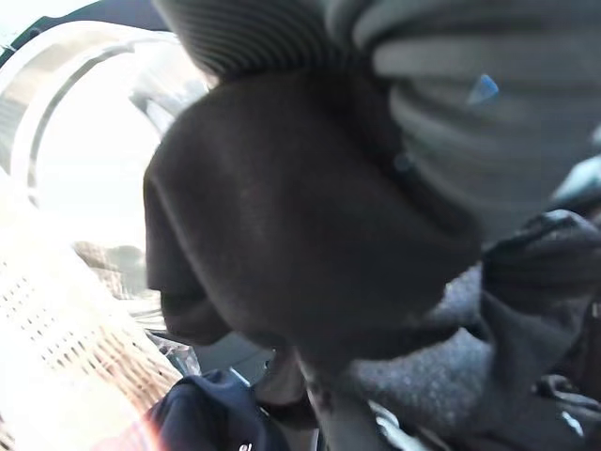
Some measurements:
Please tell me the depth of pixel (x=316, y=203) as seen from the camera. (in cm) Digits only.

7.2

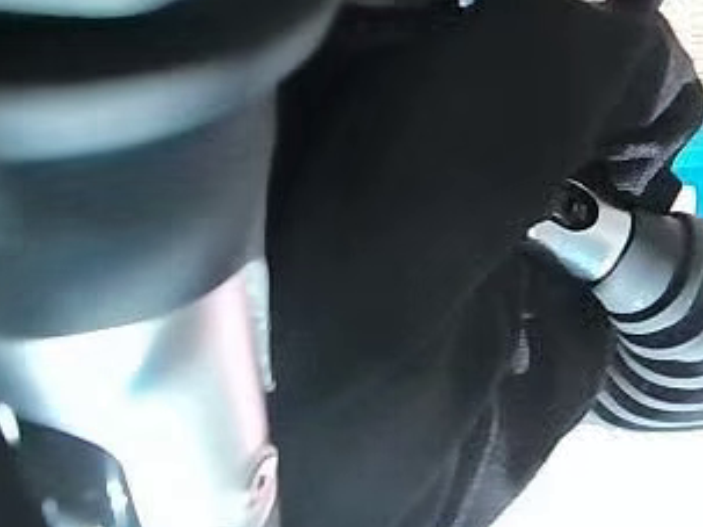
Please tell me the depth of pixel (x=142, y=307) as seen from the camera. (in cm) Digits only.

7.3

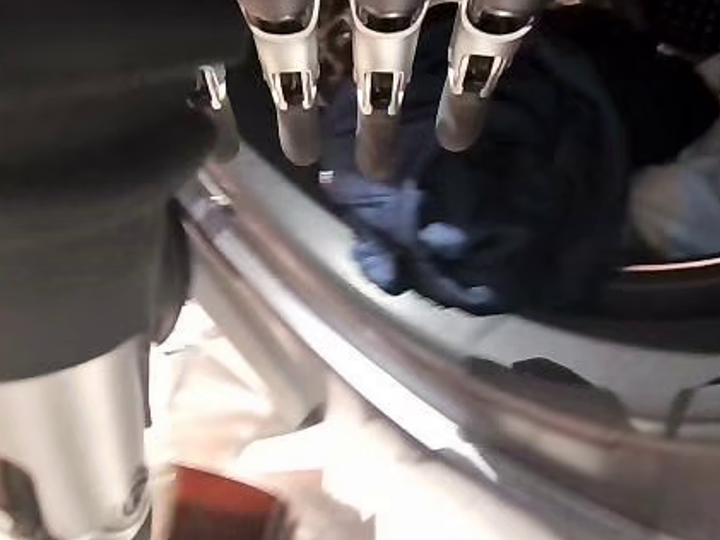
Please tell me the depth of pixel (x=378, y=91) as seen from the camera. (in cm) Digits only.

15.8

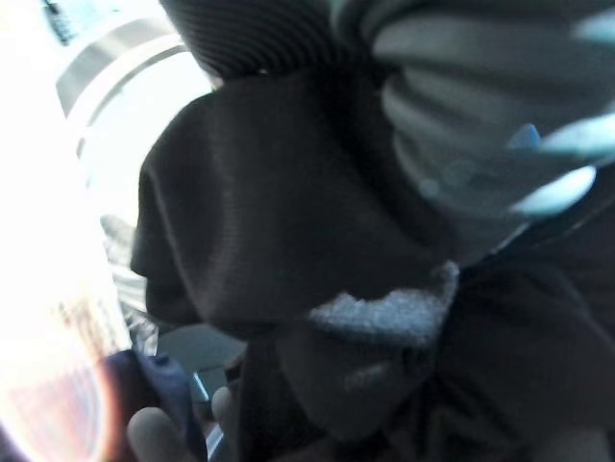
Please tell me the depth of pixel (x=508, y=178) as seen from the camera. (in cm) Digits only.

6.0

